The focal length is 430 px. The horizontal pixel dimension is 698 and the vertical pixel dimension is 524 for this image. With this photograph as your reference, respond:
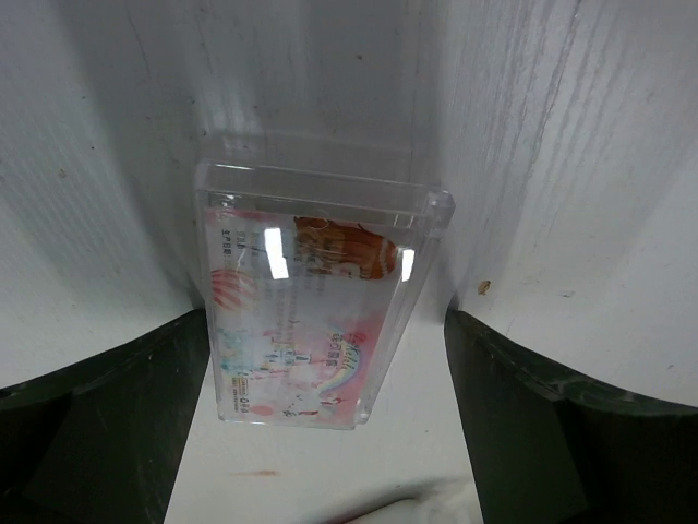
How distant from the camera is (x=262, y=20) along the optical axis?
83 mm

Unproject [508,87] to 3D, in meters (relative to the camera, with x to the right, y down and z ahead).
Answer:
(0.036, -0.039, 0.092)

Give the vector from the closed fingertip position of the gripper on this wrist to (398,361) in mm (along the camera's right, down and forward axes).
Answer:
(28, 21, 19)

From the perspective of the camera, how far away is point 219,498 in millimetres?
288

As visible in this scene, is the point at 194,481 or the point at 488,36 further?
the point at 194,481

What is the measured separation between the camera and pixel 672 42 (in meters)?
0.086

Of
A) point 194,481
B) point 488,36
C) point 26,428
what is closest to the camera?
point 26,428

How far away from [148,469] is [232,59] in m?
0.096

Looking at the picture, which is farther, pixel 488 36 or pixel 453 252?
pixel 453 252

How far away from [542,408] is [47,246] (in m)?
0.135

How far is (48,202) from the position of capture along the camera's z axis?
4.47 inches

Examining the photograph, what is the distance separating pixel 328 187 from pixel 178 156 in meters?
0.037

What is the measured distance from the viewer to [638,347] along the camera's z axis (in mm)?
163

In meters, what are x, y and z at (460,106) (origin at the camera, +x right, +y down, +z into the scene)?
(0.027, -0.036, 0.095)

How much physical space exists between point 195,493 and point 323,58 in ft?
0.952

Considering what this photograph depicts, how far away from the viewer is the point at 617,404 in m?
0.063

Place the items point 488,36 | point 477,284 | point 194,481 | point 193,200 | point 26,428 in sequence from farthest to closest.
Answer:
point 194,481
point 477,284
point 193,200
point 488,36
point 26,428

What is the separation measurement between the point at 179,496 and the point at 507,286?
26.3 centimetres

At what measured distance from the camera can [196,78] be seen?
0.297ft

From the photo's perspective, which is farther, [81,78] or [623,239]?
[623,239]

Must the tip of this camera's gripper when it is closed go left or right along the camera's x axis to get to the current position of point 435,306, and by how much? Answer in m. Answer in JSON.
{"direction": "right", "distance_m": 0.037}

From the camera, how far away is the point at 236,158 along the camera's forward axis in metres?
0.104

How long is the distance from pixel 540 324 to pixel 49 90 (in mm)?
159

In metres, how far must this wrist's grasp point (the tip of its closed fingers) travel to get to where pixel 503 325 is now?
0.064

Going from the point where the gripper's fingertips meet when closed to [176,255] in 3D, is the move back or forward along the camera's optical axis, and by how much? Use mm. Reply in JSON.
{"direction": "back", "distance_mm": 22}

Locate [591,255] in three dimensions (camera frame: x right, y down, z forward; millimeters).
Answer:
(76, -3, 128)

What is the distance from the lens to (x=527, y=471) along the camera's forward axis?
0.260ft
